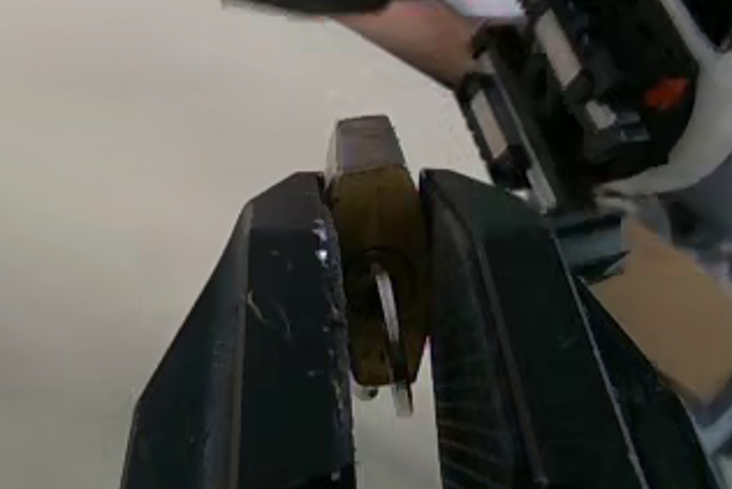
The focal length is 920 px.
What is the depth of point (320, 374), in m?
0.065
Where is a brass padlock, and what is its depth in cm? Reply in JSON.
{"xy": [376, 242], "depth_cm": 9.6}
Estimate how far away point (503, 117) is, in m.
0.243
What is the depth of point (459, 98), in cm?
25.3
